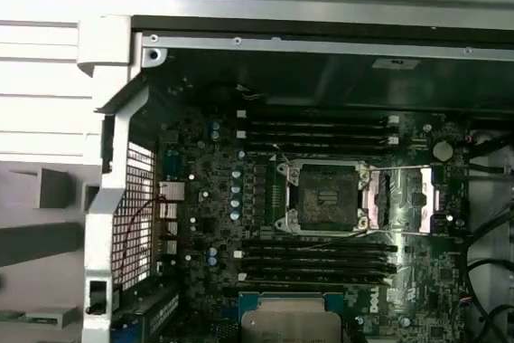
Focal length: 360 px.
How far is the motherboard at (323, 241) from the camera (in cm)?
35.6
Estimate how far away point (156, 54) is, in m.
0.214
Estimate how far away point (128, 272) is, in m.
0.268
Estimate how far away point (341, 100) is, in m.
0.342
